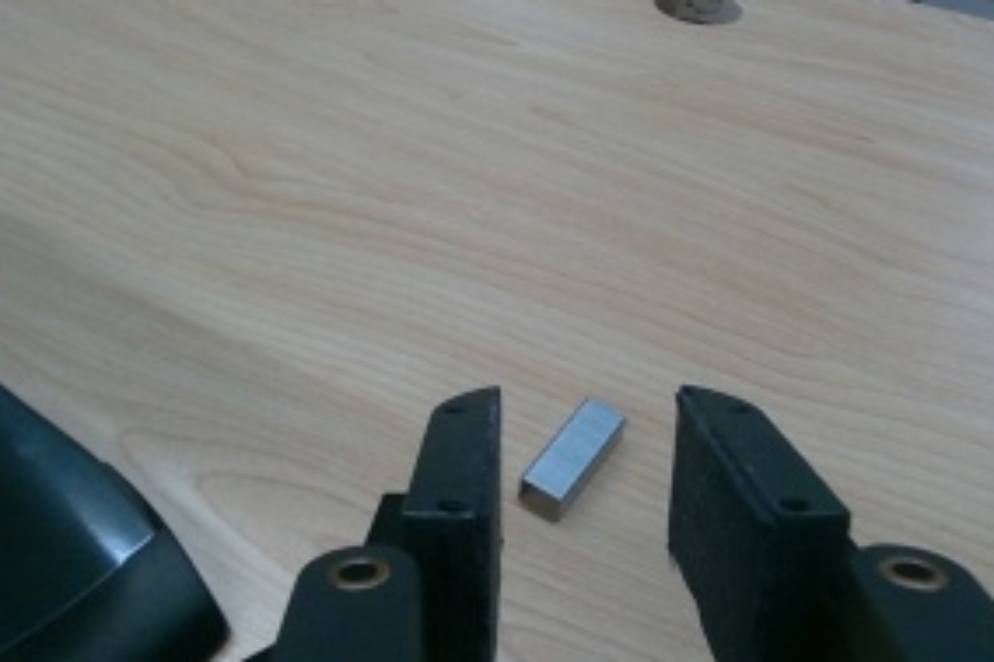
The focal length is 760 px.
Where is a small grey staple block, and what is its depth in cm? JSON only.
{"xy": [572, 453], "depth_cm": 20.2}
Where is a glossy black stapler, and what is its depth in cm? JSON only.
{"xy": [36, 569], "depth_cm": 16.7}
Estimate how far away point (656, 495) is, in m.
0.206
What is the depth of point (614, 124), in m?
0.334
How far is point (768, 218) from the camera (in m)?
0.293
